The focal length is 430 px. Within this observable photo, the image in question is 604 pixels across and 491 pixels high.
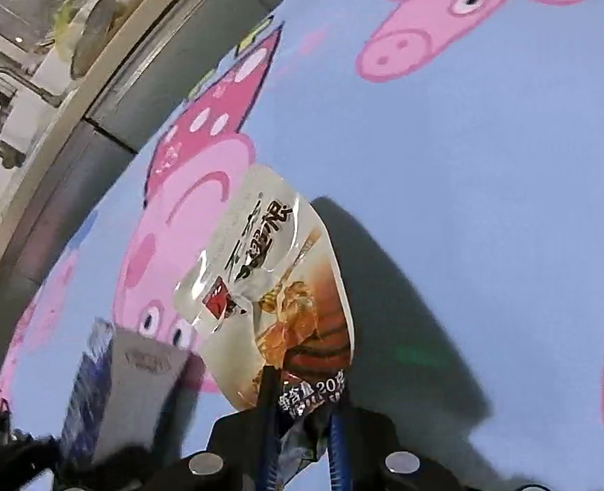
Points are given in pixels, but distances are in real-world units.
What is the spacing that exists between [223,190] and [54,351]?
1.086 feet

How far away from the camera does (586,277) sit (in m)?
0.11

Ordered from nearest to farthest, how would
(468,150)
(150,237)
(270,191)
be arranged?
(468,150)
(270,191)
(150,237)

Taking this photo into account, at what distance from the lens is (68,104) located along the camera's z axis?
71.1 cm

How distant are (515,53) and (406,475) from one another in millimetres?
169

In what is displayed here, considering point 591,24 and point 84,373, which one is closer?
point 591,24

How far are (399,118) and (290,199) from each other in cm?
6.9

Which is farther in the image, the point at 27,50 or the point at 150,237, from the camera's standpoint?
the point at 27,50

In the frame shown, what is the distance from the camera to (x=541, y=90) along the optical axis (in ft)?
0.46

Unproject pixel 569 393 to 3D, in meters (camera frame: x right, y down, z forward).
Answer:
(0.073, 0.039, 0.096)

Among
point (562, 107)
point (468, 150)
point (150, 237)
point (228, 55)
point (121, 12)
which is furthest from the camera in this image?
point (121, 12)

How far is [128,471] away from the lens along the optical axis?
0.18 m

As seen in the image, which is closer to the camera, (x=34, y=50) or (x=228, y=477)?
(x=228, y=477)

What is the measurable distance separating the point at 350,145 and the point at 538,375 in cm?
14.1

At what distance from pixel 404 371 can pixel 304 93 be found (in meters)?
0.19

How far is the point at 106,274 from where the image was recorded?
15.75 inches

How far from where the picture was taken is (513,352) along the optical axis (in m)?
0.11

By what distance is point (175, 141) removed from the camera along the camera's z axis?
1.389 ft

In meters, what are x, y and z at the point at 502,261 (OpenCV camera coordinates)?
(0.064, 0.004, 0.128)

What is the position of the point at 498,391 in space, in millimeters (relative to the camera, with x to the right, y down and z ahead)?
(57, 41, 111)

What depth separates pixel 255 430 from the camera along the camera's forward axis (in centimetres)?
8.6

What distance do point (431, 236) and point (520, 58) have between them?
0.291ft

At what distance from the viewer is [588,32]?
133 millimetres
